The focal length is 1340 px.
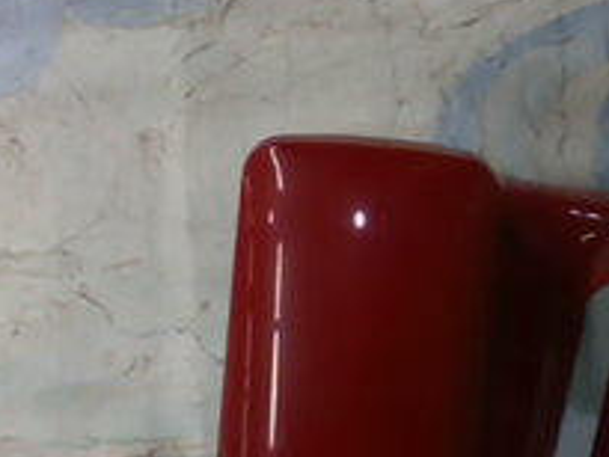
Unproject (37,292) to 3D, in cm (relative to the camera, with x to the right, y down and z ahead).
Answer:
(-6.7, 1.6, 33.8)

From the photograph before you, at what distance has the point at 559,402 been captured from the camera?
0.906ft

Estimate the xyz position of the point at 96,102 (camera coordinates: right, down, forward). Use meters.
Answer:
(-0.051, -0.031, 0.332)

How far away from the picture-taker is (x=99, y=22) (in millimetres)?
330

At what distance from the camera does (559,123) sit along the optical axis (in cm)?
32.5

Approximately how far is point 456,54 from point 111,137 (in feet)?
0.287

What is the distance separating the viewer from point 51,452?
1.121 feet

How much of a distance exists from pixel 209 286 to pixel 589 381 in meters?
0.105

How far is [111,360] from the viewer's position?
339 mm

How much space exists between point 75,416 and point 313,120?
9.6 centimetres

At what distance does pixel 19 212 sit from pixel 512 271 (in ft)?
0.420

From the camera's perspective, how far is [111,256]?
0.336m

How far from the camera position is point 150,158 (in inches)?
13.11

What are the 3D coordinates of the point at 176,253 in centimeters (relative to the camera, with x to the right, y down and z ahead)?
(-3.2, 0.6, 33.5)

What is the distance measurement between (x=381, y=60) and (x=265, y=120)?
1.26 inches

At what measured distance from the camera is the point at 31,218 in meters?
0.336

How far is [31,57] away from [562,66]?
0.130 meters

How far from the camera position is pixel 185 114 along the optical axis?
13.03 inches
